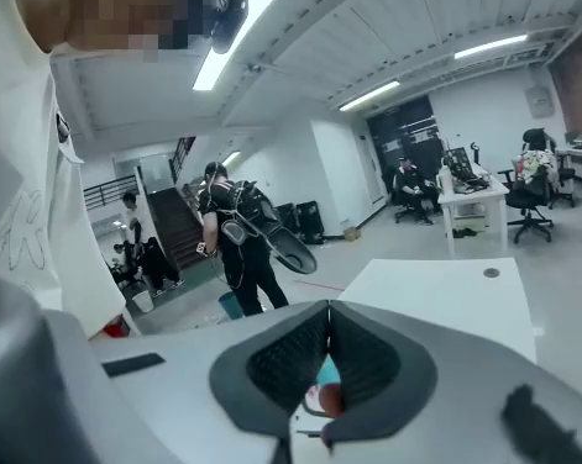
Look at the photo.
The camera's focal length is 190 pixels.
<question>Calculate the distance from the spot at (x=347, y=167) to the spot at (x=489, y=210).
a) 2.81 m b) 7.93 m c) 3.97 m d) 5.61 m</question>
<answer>a)</answer>
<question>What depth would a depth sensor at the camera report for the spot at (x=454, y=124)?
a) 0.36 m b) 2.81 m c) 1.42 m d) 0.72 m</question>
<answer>b)</answer>
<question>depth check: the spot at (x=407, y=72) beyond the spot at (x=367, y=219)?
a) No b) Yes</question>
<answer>a)</answer>
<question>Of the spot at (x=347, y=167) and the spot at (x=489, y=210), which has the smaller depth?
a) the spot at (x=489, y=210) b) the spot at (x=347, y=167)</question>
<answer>a)</answer>
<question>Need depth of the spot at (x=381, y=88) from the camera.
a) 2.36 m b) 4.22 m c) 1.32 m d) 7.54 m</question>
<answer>a)</answer>
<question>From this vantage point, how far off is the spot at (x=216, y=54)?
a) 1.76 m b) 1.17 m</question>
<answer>b)</answer>
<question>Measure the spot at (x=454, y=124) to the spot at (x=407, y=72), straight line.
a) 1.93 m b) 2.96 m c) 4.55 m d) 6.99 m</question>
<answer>a)</answer>
